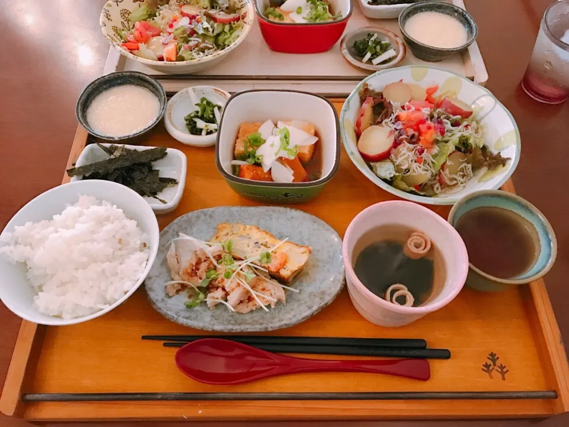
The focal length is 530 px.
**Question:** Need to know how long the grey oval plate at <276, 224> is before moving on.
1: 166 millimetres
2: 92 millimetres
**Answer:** 1

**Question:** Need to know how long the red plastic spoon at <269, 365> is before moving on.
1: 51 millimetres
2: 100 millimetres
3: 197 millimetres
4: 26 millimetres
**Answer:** 3

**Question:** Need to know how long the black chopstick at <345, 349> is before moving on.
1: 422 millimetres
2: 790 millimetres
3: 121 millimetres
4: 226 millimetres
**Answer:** 4

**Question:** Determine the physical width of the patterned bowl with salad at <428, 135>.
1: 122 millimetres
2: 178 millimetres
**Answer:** 2

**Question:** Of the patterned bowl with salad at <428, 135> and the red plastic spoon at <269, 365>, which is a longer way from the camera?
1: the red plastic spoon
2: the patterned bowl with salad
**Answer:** 2

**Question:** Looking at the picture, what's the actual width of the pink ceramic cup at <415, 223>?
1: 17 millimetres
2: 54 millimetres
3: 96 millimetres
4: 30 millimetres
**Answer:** 3

